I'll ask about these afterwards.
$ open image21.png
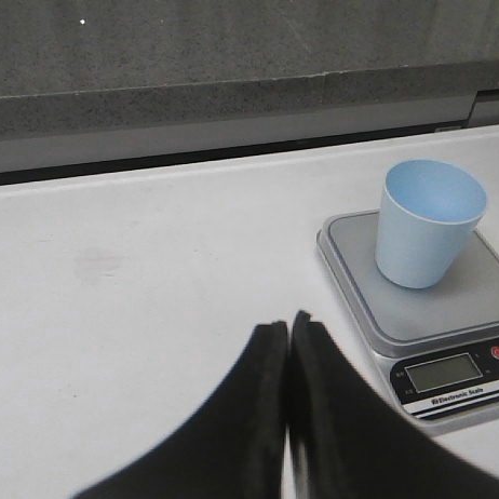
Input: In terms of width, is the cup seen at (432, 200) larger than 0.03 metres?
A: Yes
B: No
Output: A: Yes
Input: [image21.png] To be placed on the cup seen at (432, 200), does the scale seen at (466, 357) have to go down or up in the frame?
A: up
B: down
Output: A: up
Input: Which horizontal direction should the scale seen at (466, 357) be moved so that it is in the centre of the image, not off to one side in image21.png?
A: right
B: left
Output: B: left
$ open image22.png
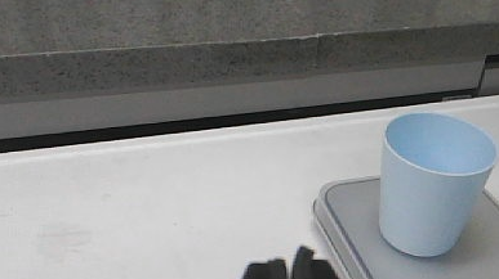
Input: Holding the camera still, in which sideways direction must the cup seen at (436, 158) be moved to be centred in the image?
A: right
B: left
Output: B: left
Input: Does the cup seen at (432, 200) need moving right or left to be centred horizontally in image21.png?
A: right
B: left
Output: B: left
